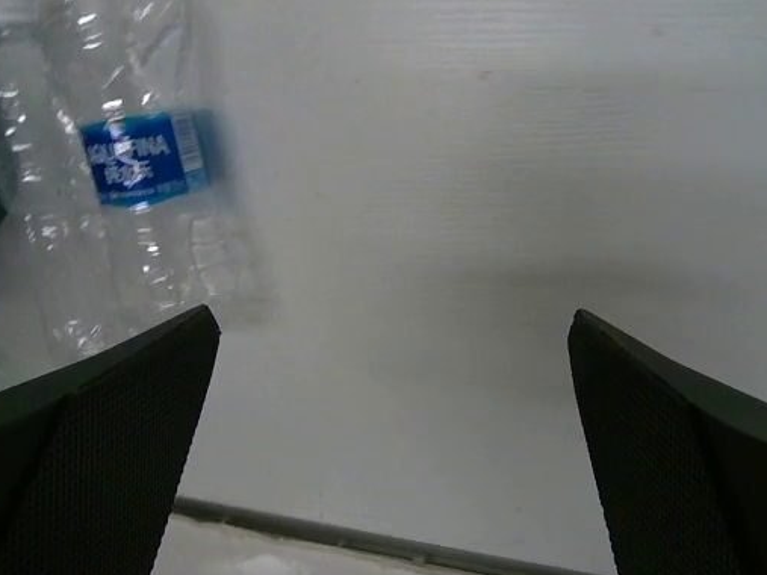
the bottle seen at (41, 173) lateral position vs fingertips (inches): 8.4 to the left
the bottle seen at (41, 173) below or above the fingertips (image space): above
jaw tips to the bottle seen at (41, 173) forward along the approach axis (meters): 0.169
